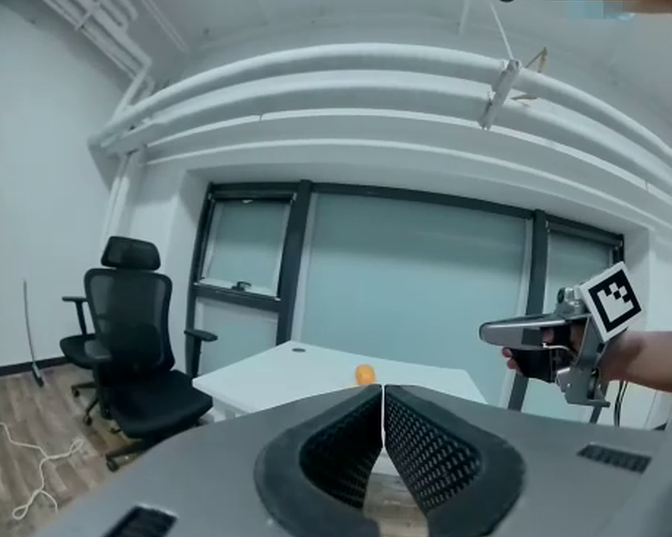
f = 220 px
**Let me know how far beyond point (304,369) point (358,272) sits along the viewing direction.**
approximately 0.69m

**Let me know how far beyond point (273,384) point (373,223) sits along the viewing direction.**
approximately 0.84m

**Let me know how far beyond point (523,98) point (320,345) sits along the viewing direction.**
approximately 0.88m

